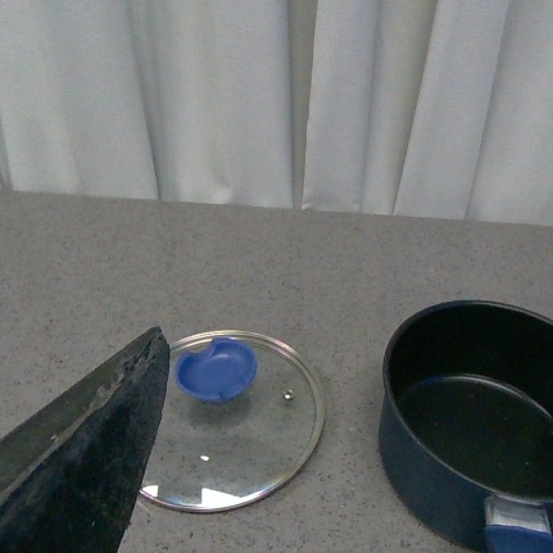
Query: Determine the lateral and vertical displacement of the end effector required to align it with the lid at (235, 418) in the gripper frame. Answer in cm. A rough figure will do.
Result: Shift 9 cm to the left and 25 cm down.
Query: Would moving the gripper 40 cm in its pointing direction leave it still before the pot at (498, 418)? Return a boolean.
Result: False
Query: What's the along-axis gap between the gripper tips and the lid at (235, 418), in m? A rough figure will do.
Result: 0.21 m from the fingertips.
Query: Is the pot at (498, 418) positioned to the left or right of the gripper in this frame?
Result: Pretty sure it's right.
